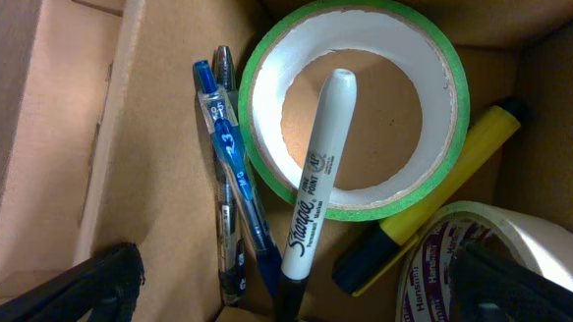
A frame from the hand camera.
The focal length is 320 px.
- EE-frame vertical error the box at pixel <100, 188> (inches): up: 1.0
- sideways alignment to the box at pixel <100, 188> (inches): left: 2.1
- the white tape roll at pixel <544, 247> lateral position vs fingertips (inches): right: 2.8
- the yellow highlighter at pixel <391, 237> ahead of fingertips along the approach axis (inches): 1.6
- the yellow highlighter left or right of hand: right
